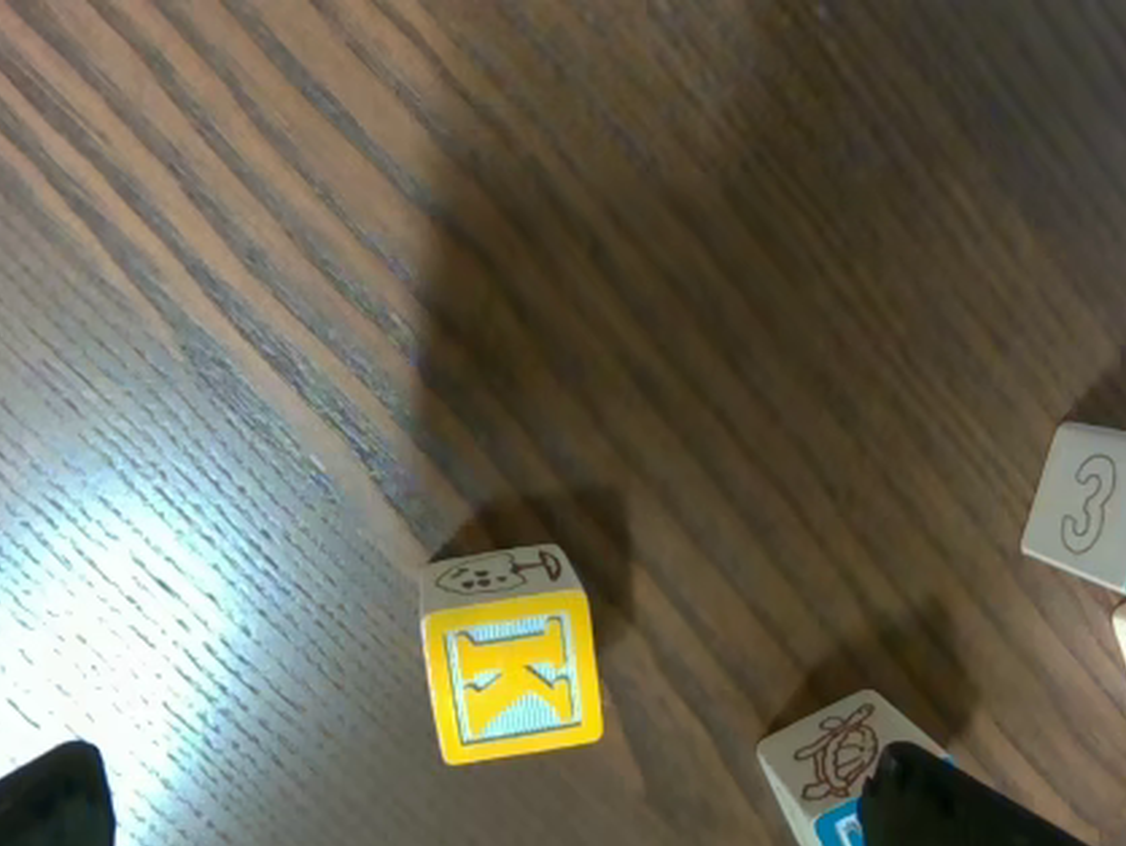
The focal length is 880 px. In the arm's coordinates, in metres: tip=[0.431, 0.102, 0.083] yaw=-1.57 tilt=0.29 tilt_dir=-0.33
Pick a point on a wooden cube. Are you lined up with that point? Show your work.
Wooden cube: pixel (507, 629)
Spot straight below the gripper: (442, 618)
Gap right in the image ≈ 0.011 m
Gap up in the image ≈ -0.002 m
Image right, in the arm's axes = (cos(yaw), sin(yaw)) = (cos(-1.57), sin(-1.57)) = (0.001, -1.000)
Image up, in the arm's axes = (-sin(yaw), cos(yaw)) = (1.000, 0.001)
Move = gap right × image right + gap up × image up = 0.011 × (0.001, -1.000) + (-0.002) × (1.000, 0.001) = (-0.002, -0.011) m
New position = tip + move = (0.431, 0.102) + (-0.002, -0.011) = (0.429, 0.091) m
Length of the move = √((-0.002)² + (-0.011)²) = 0.011 m
Lined up (within 0.02 m)? 0.011 < 0.02, so yes
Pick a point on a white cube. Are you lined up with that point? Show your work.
White cube: pixel (817, 755)
Spot straight below the gripper: (442, 618)
Gap right in the image ≈ 0.080 m
Gap up in the image ≈ -0.038 m
Image right, in the arm's axes = (cos(yaw), sin(yaw)) = (cos(-1.57), sin(-1.57)) = (0.001, -1.000)
Image up, in the arm's axes = (-sin(yaw), cos(yaw)) = (1.000, 0.001)
Move = gap right × image right + gap up × image up = 0.080 × (0.001, -1.000) + (-0.038) × (1.000, 0.001) = (-0.038, -0.080) m
New position = tip + move = (0.431, 0.102) + (-0.038, -0.080) = (0.393, 0.022) m
Length of the move = √((-0.038)² + (-0.080)²) = 0.089 m
Lined up (within 0.02 m)? 0.089 ≥ 0.02, so no
